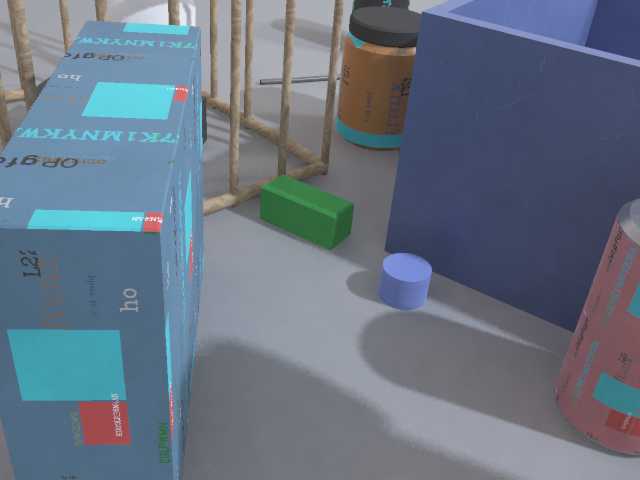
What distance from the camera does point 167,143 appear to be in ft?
0.882

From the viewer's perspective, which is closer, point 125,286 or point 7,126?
point 125,286

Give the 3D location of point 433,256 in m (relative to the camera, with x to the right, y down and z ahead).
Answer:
(0.078, 0.011, 0.483)

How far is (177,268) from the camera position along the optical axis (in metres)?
0.283

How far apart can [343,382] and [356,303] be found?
2.83 inches

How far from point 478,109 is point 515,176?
0.150ft

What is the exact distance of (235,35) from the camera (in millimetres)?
465

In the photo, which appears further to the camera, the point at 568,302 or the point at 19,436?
the point at 568,302

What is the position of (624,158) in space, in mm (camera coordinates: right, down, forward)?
(165, -44, 381)

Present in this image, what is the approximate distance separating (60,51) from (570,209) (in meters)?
0.605

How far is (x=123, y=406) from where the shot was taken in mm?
261

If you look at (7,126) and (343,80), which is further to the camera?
(343,80)

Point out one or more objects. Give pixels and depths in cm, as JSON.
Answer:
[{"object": "cylinder", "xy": [404, 281], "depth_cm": 43.8}, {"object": "jar", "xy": [376, 76], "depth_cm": 59.6}]

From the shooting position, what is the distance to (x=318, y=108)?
0.710 meters

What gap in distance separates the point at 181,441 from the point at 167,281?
11.0 centimetres

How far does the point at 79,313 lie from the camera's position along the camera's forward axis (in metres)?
0.235

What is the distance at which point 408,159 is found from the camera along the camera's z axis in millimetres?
461

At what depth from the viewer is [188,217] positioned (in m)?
0.334
